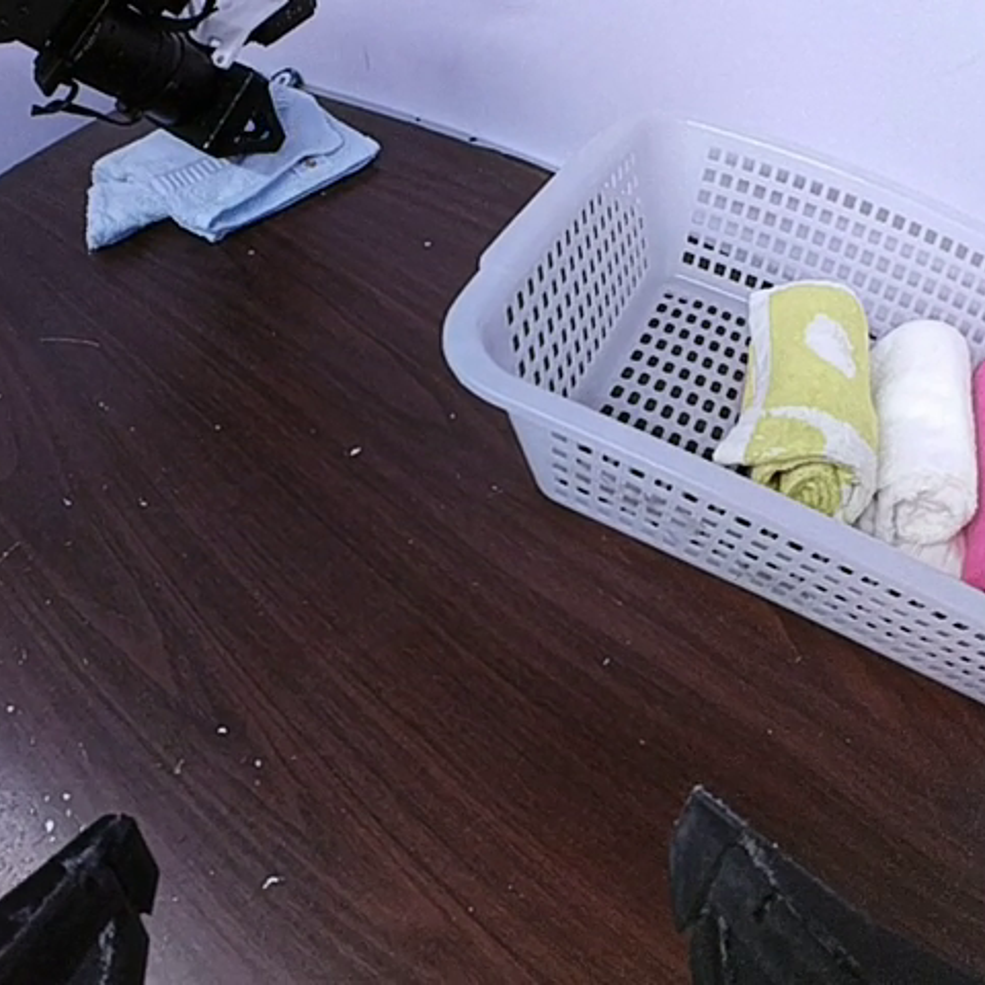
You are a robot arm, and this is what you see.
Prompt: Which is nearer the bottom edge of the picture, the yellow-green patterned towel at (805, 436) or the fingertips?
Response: the fingertips

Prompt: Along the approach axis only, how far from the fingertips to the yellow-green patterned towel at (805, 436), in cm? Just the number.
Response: 18.1

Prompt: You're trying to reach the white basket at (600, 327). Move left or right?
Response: right

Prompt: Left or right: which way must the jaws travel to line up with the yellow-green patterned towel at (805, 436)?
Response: right

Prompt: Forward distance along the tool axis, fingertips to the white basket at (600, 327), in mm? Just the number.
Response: 287

